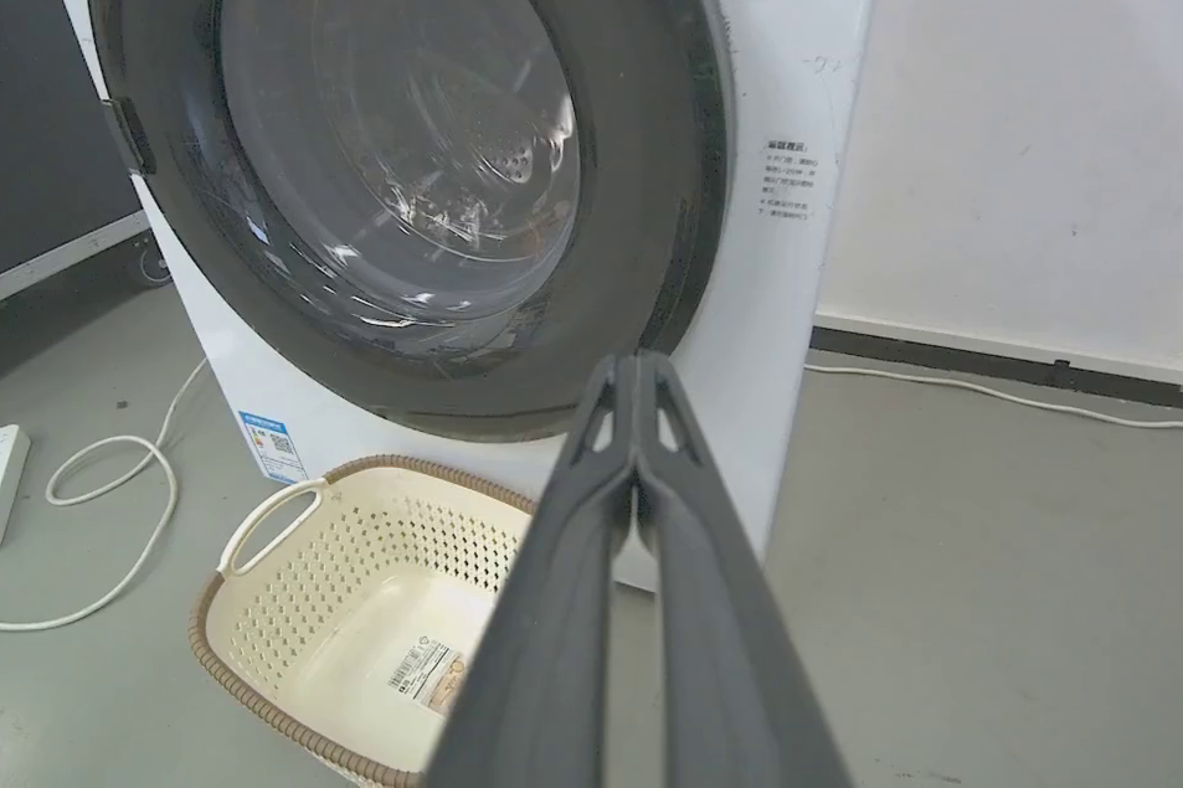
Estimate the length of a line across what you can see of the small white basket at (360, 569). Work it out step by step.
True size ≈ 25.6 cm
Endpoints: (289, 736), (408, 458)
Size in the image = √((408 - 289)² + (736 - 458)²) = 302 px
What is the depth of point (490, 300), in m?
0.503
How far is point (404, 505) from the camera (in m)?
0.636
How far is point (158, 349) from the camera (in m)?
1.075
